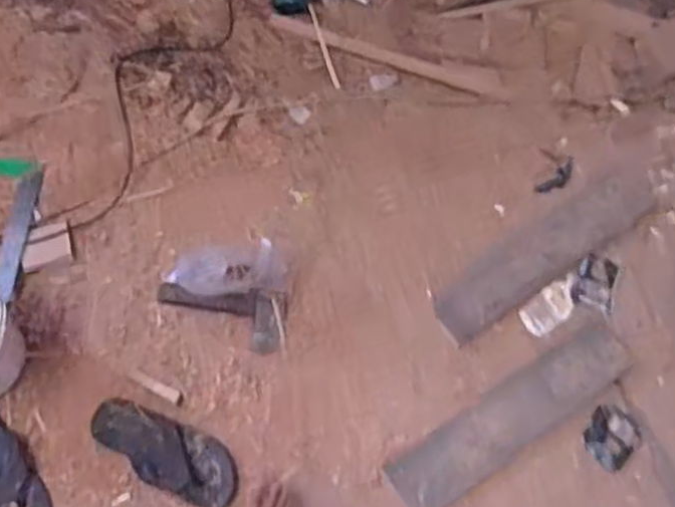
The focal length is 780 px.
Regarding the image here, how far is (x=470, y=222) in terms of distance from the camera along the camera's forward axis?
1.70m

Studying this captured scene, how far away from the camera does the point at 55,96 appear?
1.77 meters

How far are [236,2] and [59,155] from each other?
56.6 centimetres

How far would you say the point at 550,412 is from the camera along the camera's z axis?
1537 mm

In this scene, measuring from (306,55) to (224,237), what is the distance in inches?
20.02

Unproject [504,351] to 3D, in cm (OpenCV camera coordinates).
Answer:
(33.7, 19.8, 158.7)

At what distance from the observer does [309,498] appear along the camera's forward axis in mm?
1449

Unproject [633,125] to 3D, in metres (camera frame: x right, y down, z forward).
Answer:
(0.711, -0.307, 1.889)

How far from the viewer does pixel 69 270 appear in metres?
1.58

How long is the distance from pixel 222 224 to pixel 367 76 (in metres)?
0.50

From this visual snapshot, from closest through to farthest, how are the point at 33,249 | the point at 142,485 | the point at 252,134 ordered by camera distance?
the point at 142,485, the point at 33,249, the point at 252,134

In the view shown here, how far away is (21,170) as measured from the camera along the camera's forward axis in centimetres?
170.4

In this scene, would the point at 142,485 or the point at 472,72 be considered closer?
the point at 142,485

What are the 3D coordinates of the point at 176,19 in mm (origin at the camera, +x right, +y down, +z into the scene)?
(-392, -570, 1871)

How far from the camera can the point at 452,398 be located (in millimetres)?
1536

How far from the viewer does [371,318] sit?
1.60 meters

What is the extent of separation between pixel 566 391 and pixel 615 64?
86.3 centimetres

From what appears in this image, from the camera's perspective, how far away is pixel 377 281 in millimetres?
1631

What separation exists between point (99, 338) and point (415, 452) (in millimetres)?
654

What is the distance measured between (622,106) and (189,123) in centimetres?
104.0

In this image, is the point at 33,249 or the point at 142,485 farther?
the point at 33,249

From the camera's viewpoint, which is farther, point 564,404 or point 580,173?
point 580,173

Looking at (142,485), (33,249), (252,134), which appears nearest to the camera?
(142,485)
